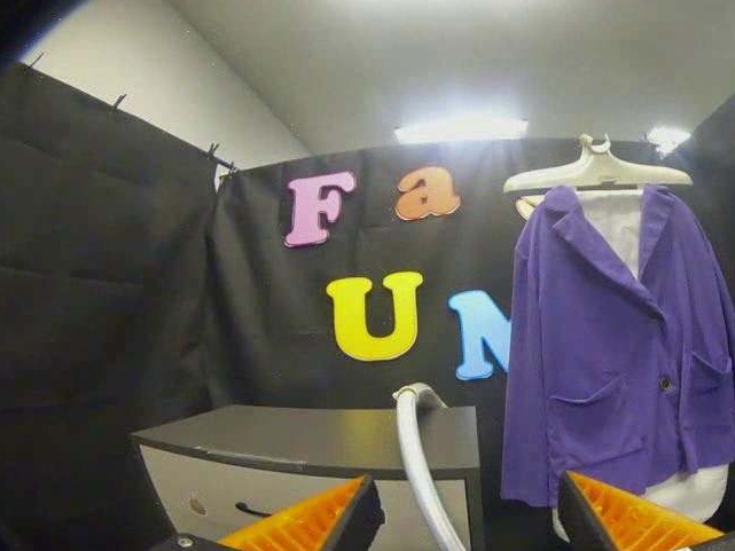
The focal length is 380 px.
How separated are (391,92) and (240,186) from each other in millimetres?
1276

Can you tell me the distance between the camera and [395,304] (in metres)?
1.112

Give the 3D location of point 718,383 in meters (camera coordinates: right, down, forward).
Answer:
(0.512, 0.172, 0.354)

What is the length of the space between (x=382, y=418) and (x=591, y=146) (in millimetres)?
684

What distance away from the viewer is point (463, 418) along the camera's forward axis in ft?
1.773

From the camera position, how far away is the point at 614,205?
52.4 centimetres

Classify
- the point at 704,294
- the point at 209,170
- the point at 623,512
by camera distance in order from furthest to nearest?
the point at 209,170 → the point at 704,294 → the point at 623,512

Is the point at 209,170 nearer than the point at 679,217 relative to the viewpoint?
No

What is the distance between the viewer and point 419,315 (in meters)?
1.081

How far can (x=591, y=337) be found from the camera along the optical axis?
47.9cm

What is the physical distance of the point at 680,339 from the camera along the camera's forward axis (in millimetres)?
406

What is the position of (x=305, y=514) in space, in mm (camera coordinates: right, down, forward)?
(-28, 93, 106)

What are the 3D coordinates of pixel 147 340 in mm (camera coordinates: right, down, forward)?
(-694, 192, 1001)

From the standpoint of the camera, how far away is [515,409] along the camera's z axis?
0.495 meters

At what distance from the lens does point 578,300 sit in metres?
0.498

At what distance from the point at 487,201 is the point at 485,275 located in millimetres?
293

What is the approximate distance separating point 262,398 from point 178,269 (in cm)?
55.6

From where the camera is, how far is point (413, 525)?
1.109 ft

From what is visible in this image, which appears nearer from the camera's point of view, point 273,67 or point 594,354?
point 594,354

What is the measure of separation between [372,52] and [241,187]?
1.152 meters

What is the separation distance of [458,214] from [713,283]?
836mm

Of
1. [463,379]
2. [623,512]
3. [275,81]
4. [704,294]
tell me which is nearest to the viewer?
[623,512]
